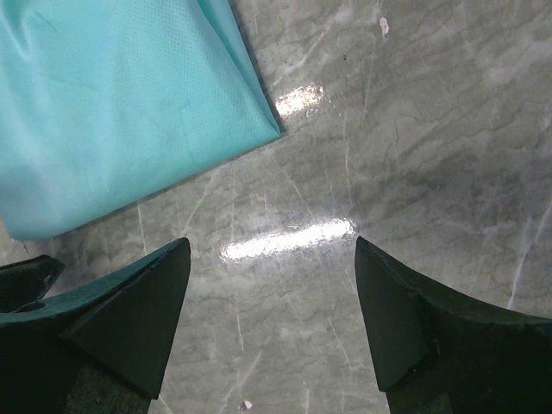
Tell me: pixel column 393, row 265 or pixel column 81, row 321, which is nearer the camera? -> pixel column 81, row 321
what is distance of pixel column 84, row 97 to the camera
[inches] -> approximately 7.5 in
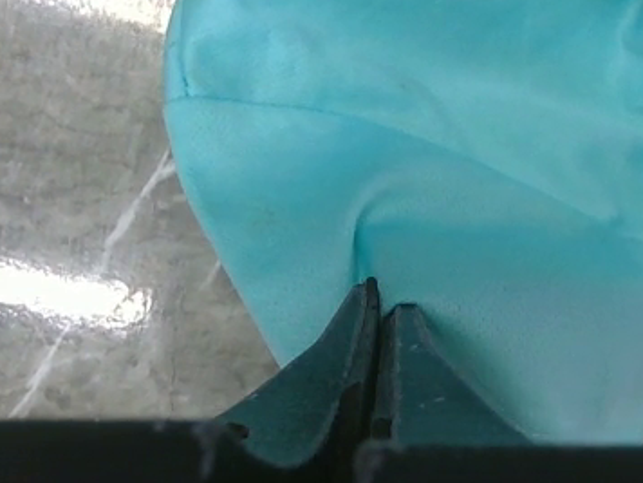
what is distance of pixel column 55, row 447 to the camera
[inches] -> approximately 1.4 in
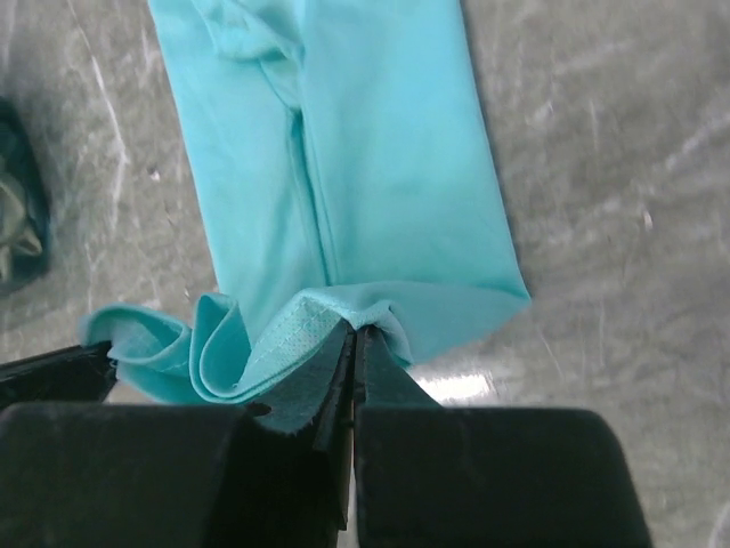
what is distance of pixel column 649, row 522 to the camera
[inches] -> approximately 10.1 in
